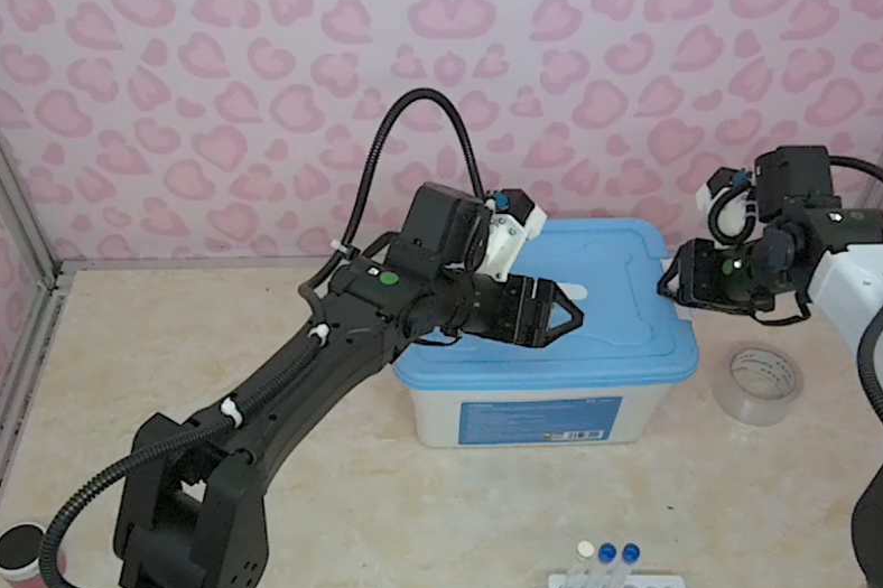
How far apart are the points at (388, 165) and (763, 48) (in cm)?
48.7
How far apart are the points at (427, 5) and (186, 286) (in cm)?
52.1
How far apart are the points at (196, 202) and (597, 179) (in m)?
0.561
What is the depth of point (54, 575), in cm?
49.2
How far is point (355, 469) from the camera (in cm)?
101.1
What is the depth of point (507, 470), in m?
1.005
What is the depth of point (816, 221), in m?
0.679
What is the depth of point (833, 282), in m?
0.654
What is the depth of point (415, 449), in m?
1.027
